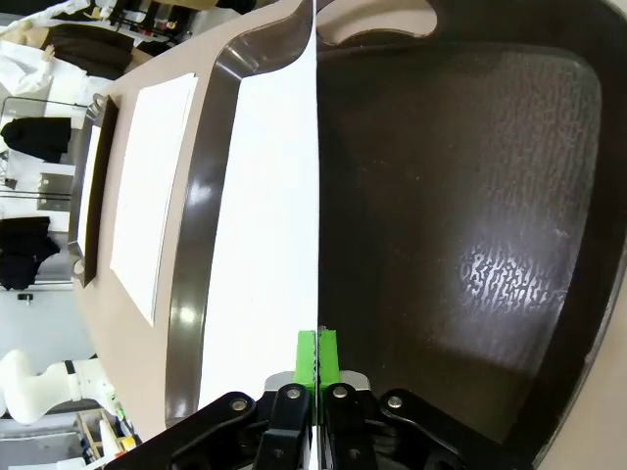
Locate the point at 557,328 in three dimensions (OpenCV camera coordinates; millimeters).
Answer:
(97, 33, 115)

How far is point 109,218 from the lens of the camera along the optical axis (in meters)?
0.553

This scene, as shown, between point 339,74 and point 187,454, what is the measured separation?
8.09 inches

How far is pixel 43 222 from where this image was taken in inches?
140.02

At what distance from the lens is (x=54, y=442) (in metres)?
3.269

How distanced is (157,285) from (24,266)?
181.98 inches

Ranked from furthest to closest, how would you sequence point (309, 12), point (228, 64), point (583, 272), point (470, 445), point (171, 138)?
point (171, 138) → point (228, 64) → point (309, 12) → point (583, 272) → point (470, 445)

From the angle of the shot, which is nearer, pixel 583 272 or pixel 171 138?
pixel 583 272

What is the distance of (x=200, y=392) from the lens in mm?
301

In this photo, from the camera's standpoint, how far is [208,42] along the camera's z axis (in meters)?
0.331

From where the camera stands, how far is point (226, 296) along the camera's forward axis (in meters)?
0.269

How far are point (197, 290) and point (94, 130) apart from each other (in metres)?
0.673

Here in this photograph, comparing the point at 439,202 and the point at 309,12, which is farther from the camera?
the point at 309,12

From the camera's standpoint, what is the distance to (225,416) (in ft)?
0.289

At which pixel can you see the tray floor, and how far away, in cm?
[460,225], 14.8 cm

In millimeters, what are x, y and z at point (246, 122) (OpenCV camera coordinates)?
(-53, -94, 258)

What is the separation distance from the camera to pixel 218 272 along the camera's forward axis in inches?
10.88

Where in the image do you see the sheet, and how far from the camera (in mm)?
(265, 246), 233 mm

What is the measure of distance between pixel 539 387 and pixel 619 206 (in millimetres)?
78
